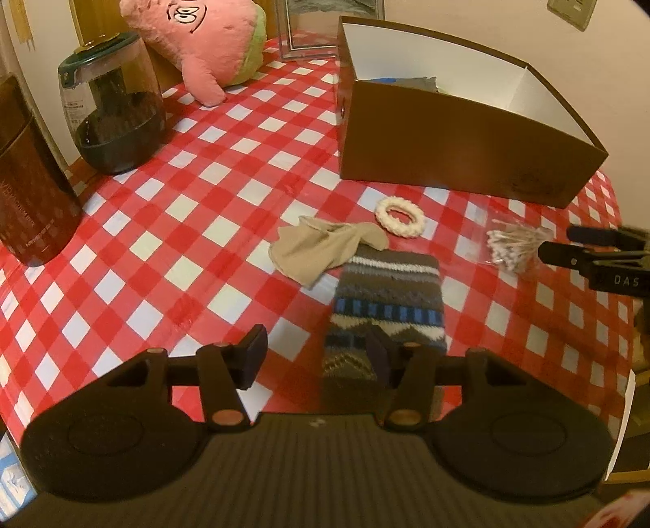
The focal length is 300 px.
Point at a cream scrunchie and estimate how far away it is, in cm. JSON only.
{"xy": [400, 211], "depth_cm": 29.3}
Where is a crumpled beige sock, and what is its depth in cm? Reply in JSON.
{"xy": [320, 247], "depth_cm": 24.6}
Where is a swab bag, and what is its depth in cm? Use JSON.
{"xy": [516, 243], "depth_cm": 27.3}
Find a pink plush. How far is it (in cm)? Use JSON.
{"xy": [202, 36], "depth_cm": 30.1}
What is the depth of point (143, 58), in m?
0.240
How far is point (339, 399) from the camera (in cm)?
19.2
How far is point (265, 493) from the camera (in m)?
0.039
